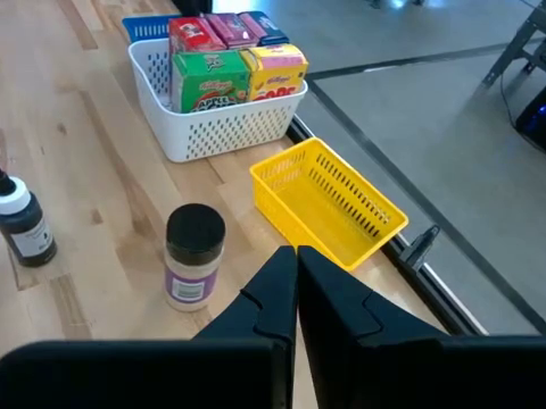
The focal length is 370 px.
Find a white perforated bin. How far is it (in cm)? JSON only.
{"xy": [204, 134], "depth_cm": 42.5}
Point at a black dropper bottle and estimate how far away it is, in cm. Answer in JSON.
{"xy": [14, 206], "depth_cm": 27.9}
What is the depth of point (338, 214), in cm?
45.7
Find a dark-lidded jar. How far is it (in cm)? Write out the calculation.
Location: (196, 225)
Edge pixels: (165, 255), (220, 259)
Apparent span = √((220 − 165)² + (259 − 255)²) = 55 px
True span ≈ 4.2 cm
Distance = focal length × true span ÷ apparent span = 370 × 4.2 ÷ 55 = 28.3 cm
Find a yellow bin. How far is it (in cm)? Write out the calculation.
Location: (332, 215)
Edge pixels: (269, 158), (373, 251)
Apparent span = √((373 − 269)² + (251 − 158)²) = 140 px
True span ≈ 16.1 cm
Distance = focal length × true span ÷ apparent span = 370 × 16.1 ÷ 140 = 42.6 cm
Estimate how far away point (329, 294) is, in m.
0.075
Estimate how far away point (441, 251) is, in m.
1.576
